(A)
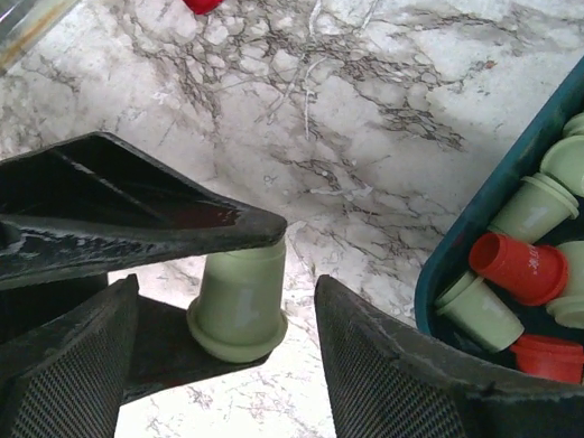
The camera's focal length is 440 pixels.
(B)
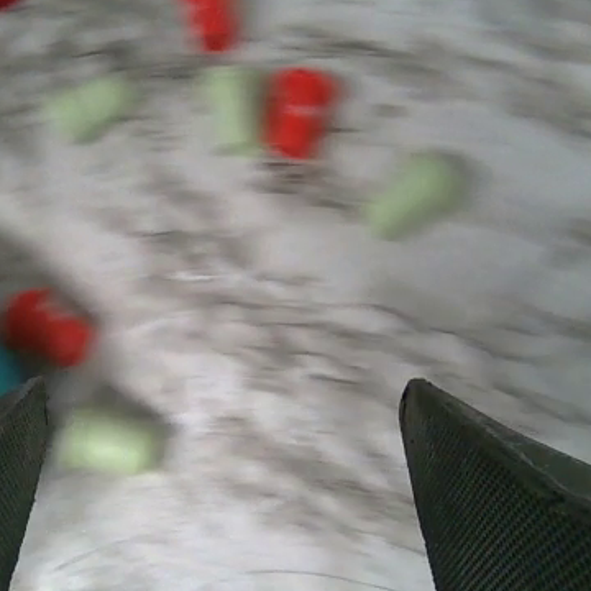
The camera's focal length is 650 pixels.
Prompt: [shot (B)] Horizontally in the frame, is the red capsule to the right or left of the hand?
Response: left

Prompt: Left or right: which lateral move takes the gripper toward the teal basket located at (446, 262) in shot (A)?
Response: right

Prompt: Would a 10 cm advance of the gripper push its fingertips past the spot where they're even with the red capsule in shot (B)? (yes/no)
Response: no

